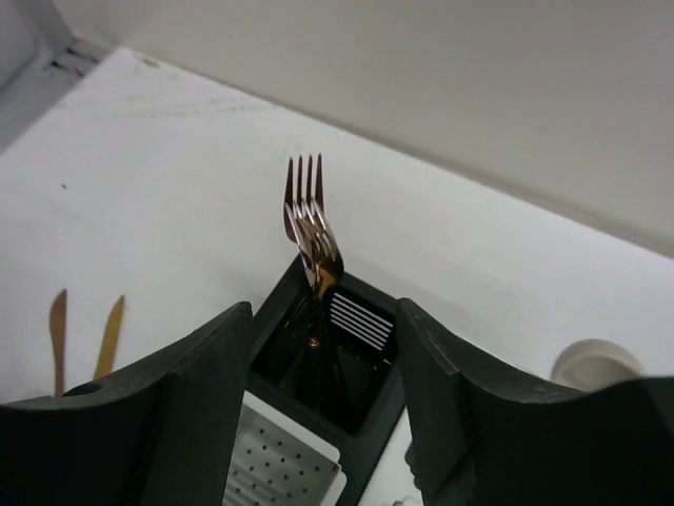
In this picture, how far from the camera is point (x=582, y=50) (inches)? 12.3 in
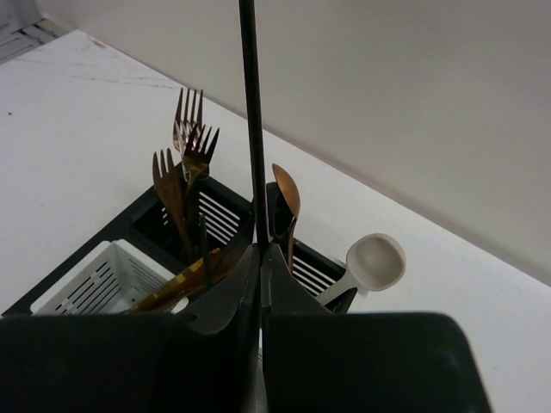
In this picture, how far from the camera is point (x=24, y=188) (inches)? 16.6 in
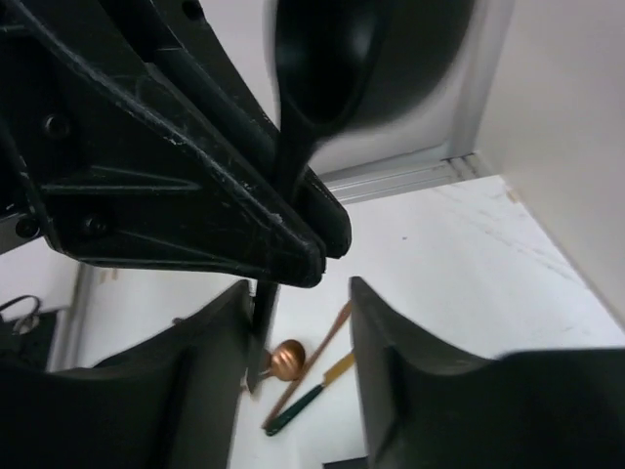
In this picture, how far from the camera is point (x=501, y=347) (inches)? 19.0 in
